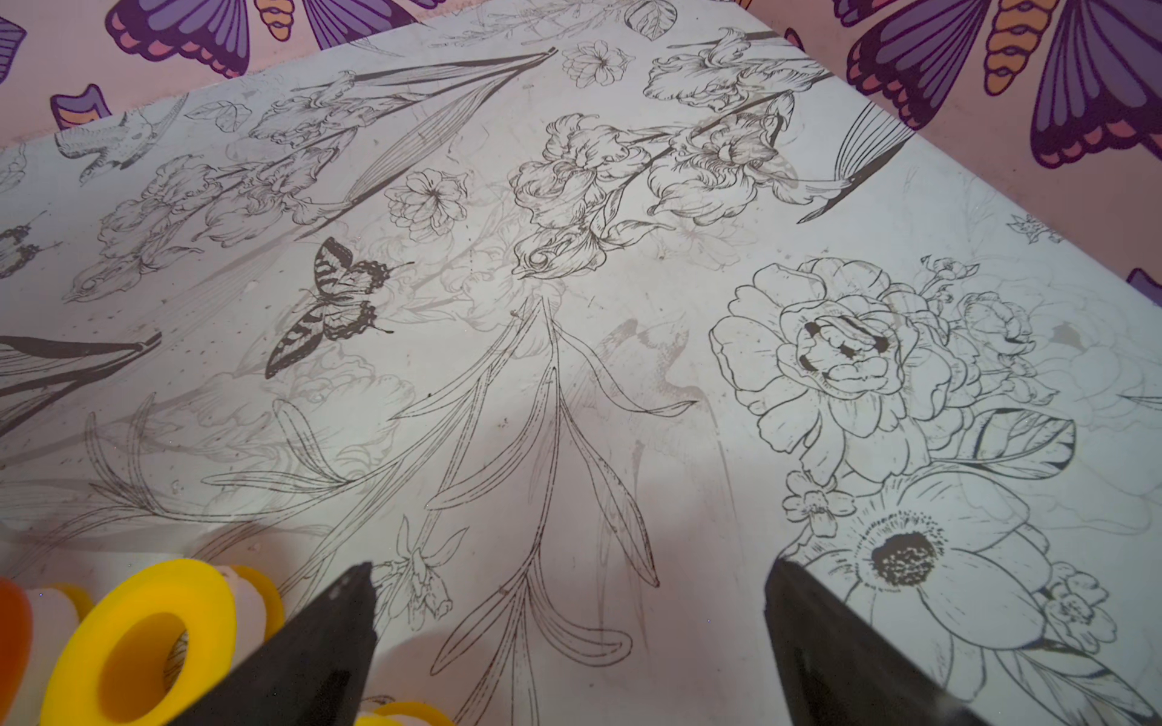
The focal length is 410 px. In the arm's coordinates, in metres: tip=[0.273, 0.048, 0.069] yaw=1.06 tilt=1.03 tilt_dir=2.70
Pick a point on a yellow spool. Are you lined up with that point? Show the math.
Yellow spool: at (141, 642)
Where the gripper would land if lowered vertically: (591, 605)
Error right in the picture ≈ -0.153 m
Error up in the picture ≈ -0.013 m
Picture right, in the arm's axes = (cos(yaw), sin(yaw)) = (cos(1.06), sin(1.06)) = (0.489, 0.872)
Picture up, in the arm's axes = (-sin(yaw), cos(yaw)) = (-0.872, 0.489)
Move = error right × picture right + error up × picture up = -0.153 × (0.489, 0.872) + (-0.013) × (-0.872, 0.489) = (-0.063, -0.140) m
Target = tip + move = (0.273, 0.048) + (-0.063, -0.140) = (0.210, -0.092) m
Distance to move = √((-0.063)² + (-0.140)²) = 0.154 m
Lined up (within 0.02 m)? 0.154 ≥ 0.02, so no
